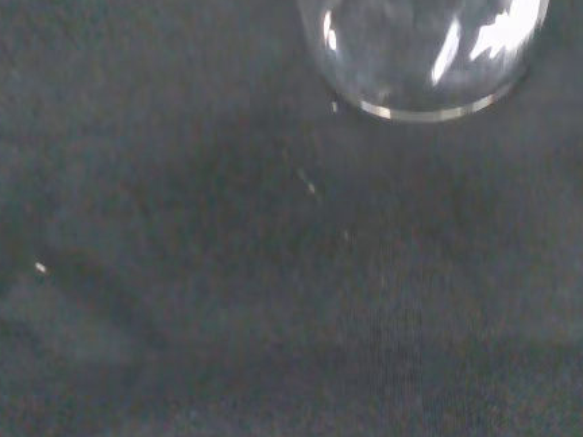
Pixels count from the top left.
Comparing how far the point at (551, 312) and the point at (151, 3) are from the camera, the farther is the point at (151, 3).
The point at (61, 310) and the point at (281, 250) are 5.4 centimetres apart.
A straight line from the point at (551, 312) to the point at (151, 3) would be 14.1 centimetres long.
